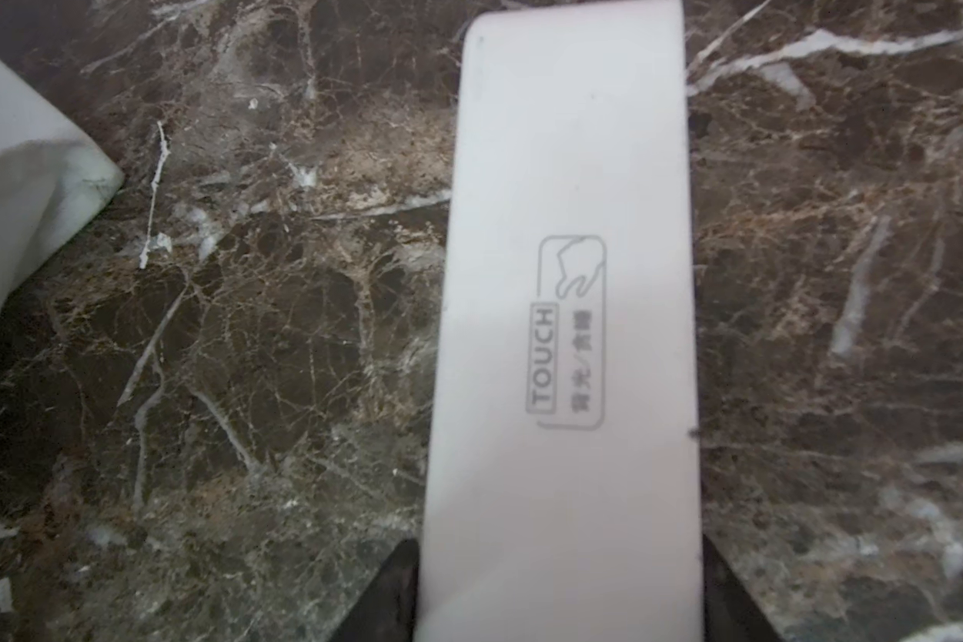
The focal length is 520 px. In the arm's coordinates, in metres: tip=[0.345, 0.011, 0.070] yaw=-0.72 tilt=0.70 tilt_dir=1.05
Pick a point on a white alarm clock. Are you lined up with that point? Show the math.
White alarm clock: pixel (570, 208)
Where the gripper would land if lowered vertically: (585, 501)
Offset right in the picture ~ 0.006 m, after correcting for the viewing angle (in raw pixels, the point is left of the landing spot)
Offset up in the picture ~ 0.060 m
Picture right, in the arm's axes = (cos(yaw), sin(yaw)) = (cos(-0.72), sin(-0.72)) = (0.752, -0.659)
Picture up, in the arm's axes = (-sin(yaw), cos(yaw)) = (0.659, 0.752)
Move = offset right * picture right + offset up * picture up = 0.006 * (0.752, -0.659) + 0.060 * (0.659, 0.752) = (0.044, 0.041) m
Goal = tip + move = (0.345, 0.011) + (0.044, 0.041) = (0.389, 0.052) m
Distance to move = sqrt(0.044**2 + 0.041**2) = 0.060 m
Lined up (within 0.02 m)? 0.060 >= 0.02, so no
